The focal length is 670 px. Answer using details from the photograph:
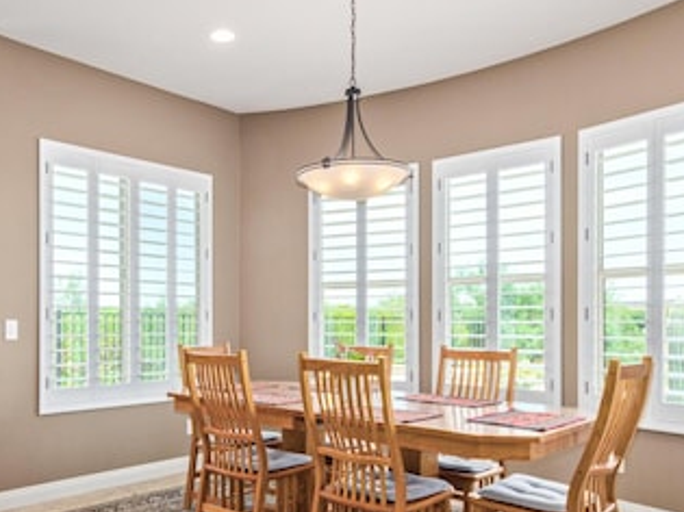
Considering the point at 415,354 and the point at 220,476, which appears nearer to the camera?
the point at 220,476

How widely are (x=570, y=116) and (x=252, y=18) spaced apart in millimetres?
2170

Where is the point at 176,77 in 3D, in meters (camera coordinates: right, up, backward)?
(-1.28, 1.38, -5.08)

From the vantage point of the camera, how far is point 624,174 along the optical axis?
4.46 metres

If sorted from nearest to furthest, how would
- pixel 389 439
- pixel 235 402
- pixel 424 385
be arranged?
pixel 389 439 → pixel 235 402 → pixel 424 385

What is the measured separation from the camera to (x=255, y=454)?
337 cm

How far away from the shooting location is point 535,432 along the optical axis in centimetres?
279

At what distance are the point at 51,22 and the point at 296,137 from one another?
2447 millimetres

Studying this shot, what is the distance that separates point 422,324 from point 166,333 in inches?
78.8

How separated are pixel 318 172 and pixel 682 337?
227 cm

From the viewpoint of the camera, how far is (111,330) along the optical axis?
4773 millimetres

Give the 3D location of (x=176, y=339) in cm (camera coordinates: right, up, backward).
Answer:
(-135, -68, -532)

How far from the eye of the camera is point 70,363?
14.7ft

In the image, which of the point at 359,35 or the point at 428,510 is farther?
the point at 359,35

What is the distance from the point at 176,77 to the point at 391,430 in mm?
3466

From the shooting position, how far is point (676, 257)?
4180mm

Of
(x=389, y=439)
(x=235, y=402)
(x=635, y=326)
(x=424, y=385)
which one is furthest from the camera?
(x=424, y=385)

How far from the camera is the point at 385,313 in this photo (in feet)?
18.0

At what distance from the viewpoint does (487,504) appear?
2.88 meters

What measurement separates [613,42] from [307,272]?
109 inches

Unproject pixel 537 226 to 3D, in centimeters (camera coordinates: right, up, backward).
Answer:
(128, 19, -483)

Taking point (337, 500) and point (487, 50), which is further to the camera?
point (487, 50)

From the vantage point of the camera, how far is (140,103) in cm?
516
